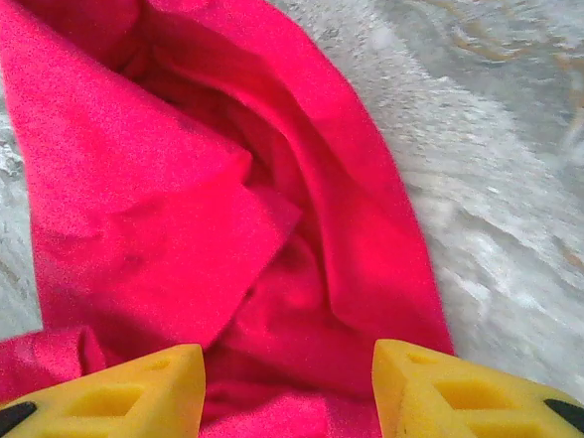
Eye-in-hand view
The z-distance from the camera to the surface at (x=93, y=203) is 17.4 centimetres.
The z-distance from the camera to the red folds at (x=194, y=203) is 17.7 centimetres.
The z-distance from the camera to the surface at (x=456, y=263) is 18.2 centimetres.
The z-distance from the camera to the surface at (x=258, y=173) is 19.1 centimetres.
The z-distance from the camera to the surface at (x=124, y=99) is 14.6 centimetres.
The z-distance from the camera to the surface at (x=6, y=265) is 30.1 centimetres.
